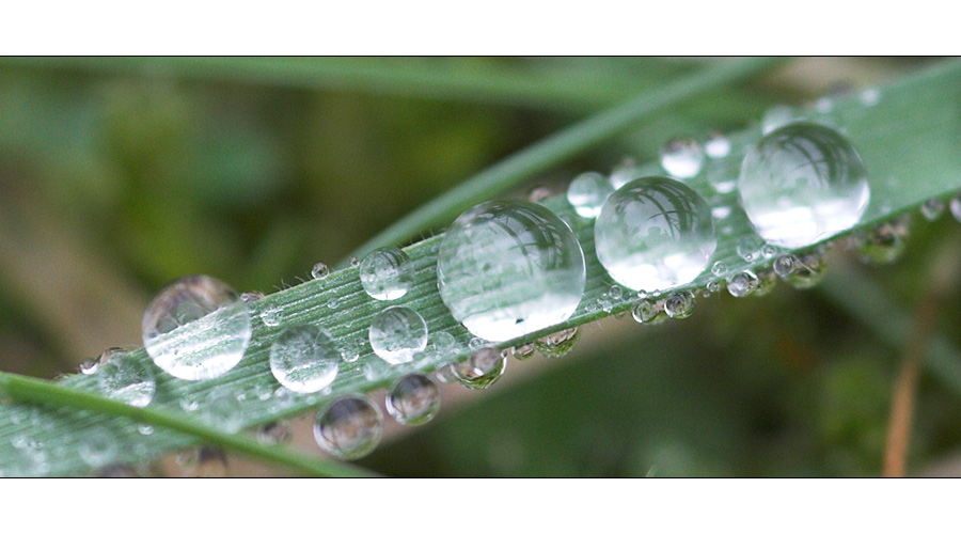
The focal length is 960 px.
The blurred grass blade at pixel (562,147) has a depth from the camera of 2 centimeters.
